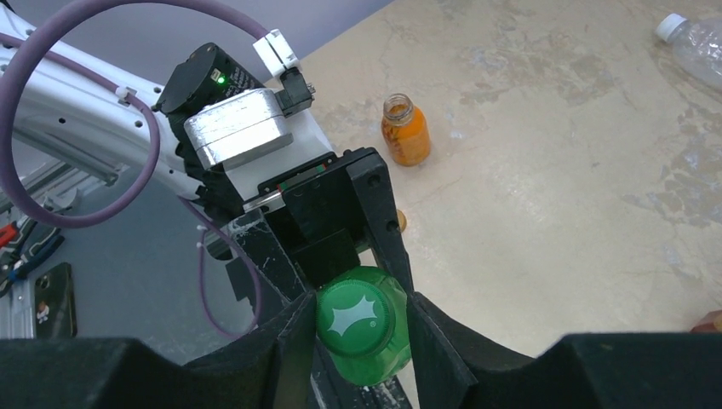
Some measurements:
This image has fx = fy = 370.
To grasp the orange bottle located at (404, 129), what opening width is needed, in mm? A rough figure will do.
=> 60
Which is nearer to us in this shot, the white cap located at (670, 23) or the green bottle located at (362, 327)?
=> green bottle
